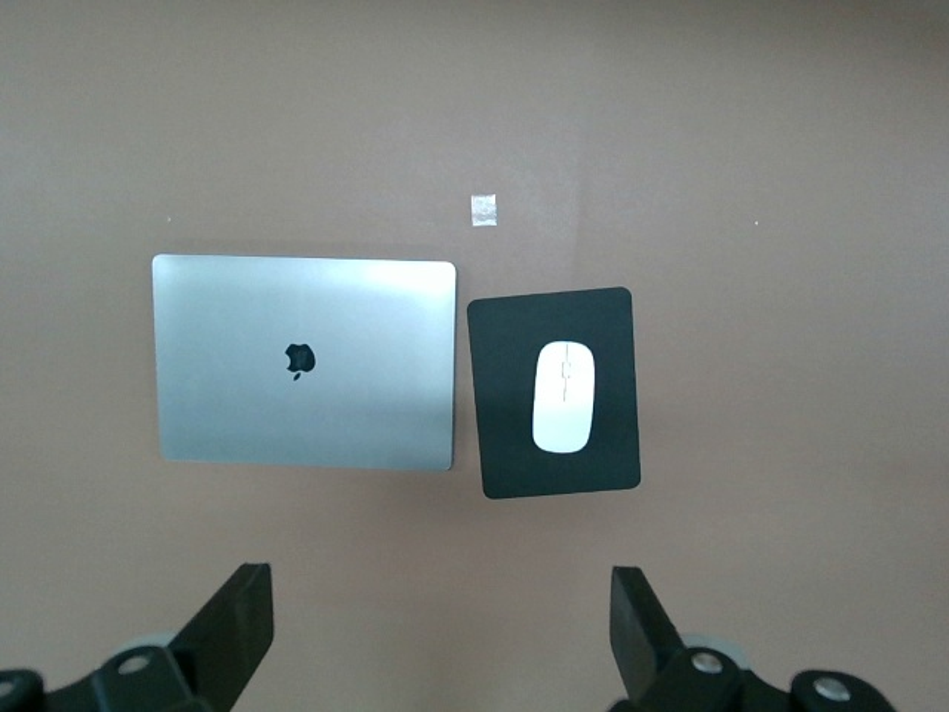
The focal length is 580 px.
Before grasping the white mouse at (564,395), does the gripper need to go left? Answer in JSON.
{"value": false}
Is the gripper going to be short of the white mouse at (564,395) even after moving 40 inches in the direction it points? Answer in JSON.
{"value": false}
